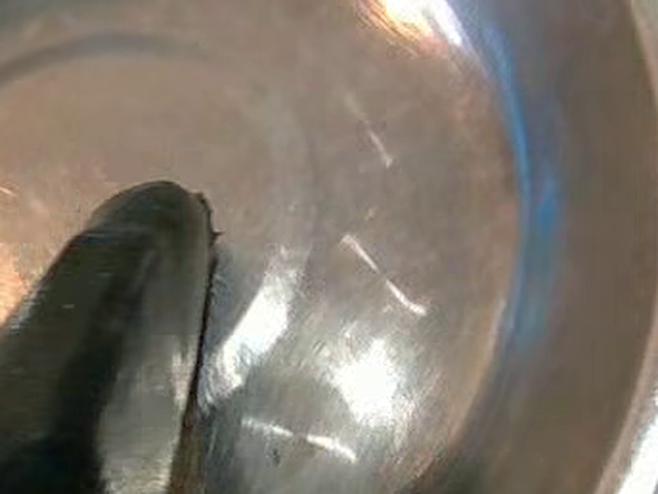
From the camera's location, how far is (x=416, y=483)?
0.314 ft

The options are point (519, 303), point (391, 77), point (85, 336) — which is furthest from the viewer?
point (391, 77)

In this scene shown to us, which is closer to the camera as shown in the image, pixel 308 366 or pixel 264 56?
pixel 308 366

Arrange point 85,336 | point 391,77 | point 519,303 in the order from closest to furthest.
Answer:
1. point 85,336
2. point 519,303
3. point 391,77

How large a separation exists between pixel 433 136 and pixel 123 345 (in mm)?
63

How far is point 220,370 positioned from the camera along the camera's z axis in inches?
4.20

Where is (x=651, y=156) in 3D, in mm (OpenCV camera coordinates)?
(32, -9, 77)

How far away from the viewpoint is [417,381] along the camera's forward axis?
10.2 centimetres

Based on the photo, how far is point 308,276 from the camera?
11.0cm

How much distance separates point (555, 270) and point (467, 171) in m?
0.02

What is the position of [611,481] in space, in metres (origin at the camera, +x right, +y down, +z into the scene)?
(0.023, 0.019, 0.064)

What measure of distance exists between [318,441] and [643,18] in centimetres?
6.3

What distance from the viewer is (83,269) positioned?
0.07 m

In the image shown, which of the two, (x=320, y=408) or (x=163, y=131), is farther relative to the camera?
(x=163, y=131)

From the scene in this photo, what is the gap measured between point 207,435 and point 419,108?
2.21 inches

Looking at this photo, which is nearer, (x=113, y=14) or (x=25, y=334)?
(x=25, y=334)

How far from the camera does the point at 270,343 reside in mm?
107

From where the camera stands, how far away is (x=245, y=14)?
0.13m

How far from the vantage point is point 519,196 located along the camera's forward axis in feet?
0.35

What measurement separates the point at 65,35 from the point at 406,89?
6.4cm

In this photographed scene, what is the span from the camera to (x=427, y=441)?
98 millimetres

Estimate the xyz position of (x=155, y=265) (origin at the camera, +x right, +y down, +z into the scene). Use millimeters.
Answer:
(-17, 2, 77)

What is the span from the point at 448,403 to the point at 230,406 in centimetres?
2.8
